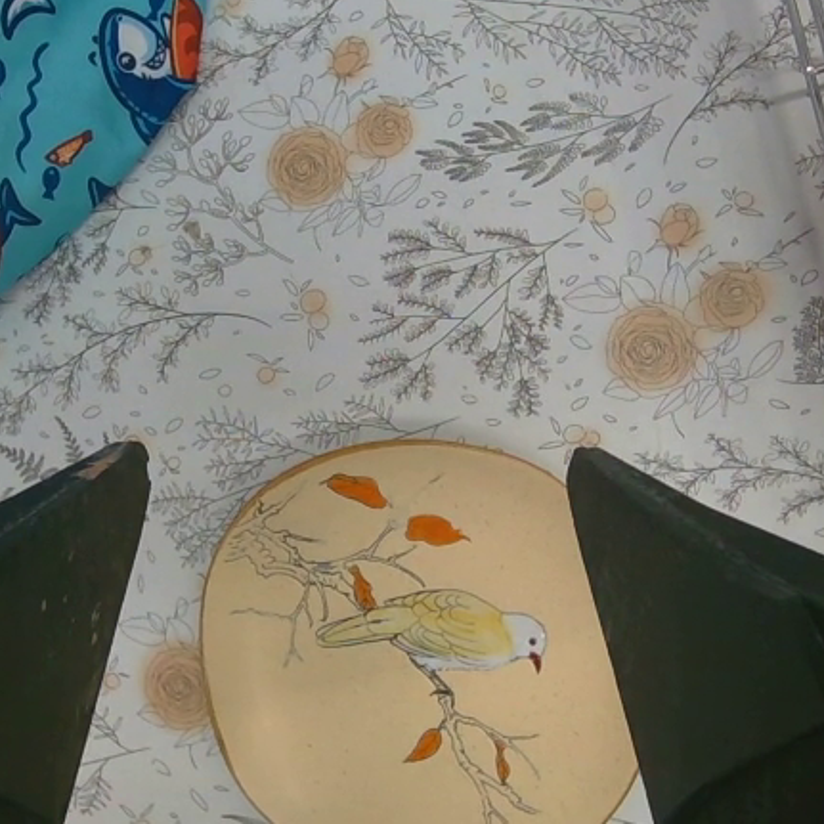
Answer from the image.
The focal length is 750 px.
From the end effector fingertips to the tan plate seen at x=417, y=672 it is 0.231 metres.
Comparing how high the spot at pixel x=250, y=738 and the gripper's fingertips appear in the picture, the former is lower.
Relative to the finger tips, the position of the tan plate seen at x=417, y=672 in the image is lower.
